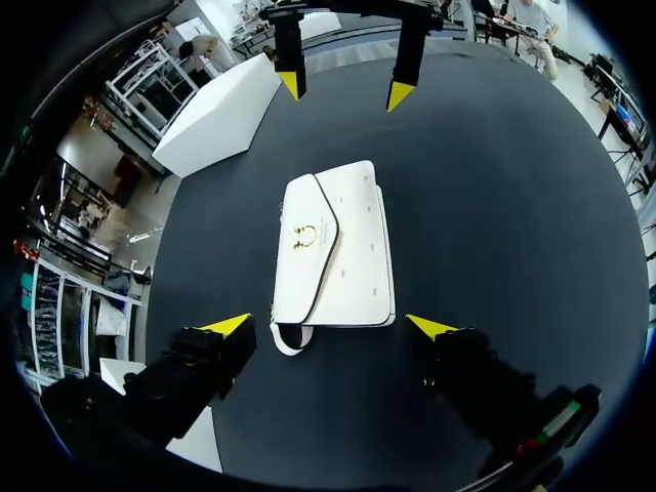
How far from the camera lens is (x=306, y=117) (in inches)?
17.95

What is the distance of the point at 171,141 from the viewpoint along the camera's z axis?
0.424m

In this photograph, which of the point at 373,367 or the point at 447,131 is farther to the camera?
the point at 447,131

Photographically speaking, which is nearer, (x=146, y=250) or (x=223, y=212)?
(x=223, y=212)

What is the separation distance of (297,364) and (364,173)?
0.265 metres

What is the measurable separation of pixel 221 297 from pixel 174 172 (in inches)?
19.29

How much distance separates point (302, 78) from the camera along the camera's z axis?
17.5cm

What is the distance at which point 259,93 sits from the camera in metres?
0.510

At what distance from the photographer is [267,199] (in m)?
0.385

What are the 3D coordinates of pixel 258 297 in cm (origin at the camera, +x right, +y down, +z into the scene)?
(-10.5, 8.2, 31.3)

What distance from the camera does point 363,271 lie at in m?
0.217

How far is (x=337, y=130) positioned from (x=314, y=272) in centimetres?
31.0

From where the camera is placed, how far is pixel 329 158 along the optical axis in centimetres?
37.3

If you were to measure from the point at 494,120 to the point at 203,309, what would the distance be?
685 millimetres

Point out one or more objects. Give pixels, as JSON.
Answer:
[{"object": "gold ring clasp", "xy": [304, 236]}]

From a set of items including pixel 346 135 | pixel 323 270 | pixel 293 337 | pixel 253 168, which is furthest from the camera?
pixel 253 168

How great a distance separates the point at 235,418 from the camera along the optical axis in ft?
0.800

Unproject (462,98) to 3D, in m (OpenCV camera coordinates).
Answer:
(0.304, -0.327, 0.335)
